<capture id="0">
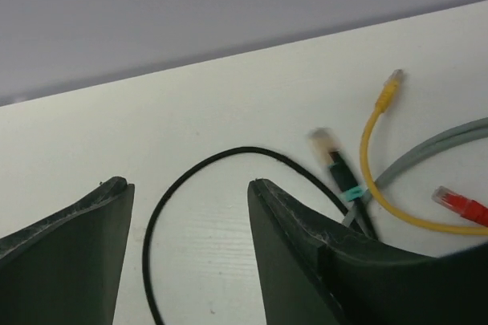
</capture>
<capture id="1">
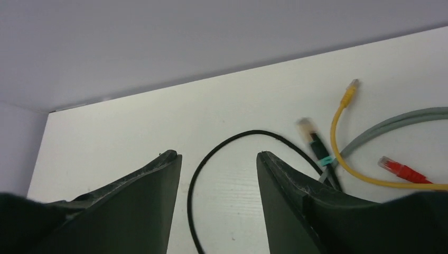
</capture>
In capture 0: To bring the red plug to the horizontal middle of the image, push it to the left.
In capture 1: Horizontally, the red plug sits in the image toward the right.
